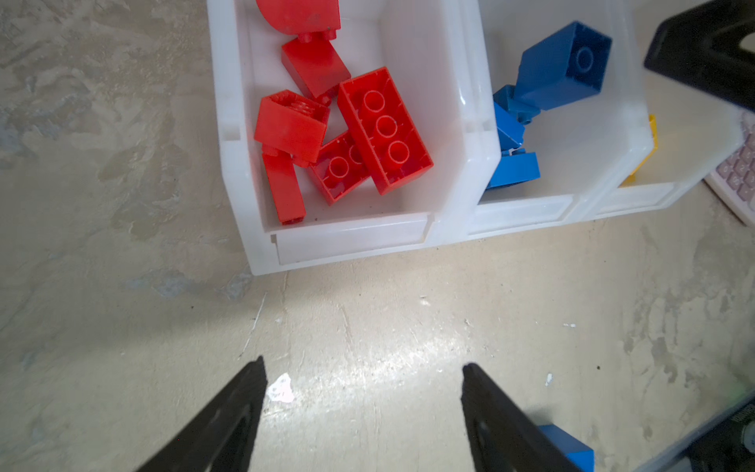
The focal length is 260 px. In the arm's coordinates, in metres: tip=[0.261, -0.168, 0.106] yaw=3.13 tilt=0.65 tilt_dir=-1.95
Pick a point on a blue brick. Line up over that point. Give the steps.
Blue brick: pixel (562, 66)
Where the gripper would land: (328, 327)
Offset right in the picture ≈ 0.134 m
Offset up in the picture ≈ 0.155 m
Picture right, in the arm's axes = (cos(yaw), sin(yaw)) = (cos(3.13), sin(3.13)) = (-1.000, 0.012)
Picture up, in the arm's axes = (-sin(yaw), cos(yaw)) = (-0.012, -1.000)
Move = offset right * picture right + offset up * picture up = 0.134 * (-1.000, 0.012) + 0.155 * (-0.012, -1.000) = (-0.136, -0.153) m
New position = tip + move = (0.261, -0.168) + (-0.136, -0.153) = (0.125, -0.321) m
Distance to move = sqrt((-0.136)^2 + (-0.153)^2) = 0.205 m
Lined up before moving (within 0.02 m)? 0.205 >= 0.02, so no
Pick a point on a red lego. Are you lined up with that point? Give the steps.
Red lego: pixel (376, 115)
Where the gripper would land: (328, 327)
Offset right in the picture ≈ 0.020 m
Offset up in the picture ≈ 0.122 m
Picture right, in the arm's axes = (cos(yaw), sin(yaw)) = (cos(3.13), sin(3.13)) = (-1.000, 0.012)
Picture up, in the arm's axes = (-sin(yaw), cos(yaw)) = (-0.012, -1.000)
Move = offset right * picture right + offset up * picture up = 0.020 * (-1.000, 0.012) + 0.122 * (-0.012, -1.000) = (-0.021, -0.122) m
New position = tip + move = (0.261, -0.168) + (-0.021, -0.122) = (0.240, -0.290) m
Distance to move = sqrt((-0.021)^2 + (-0.122)^2) = 0.124 m
Lined up (within 0.02 m)? 0.124 >= 0.02, so no
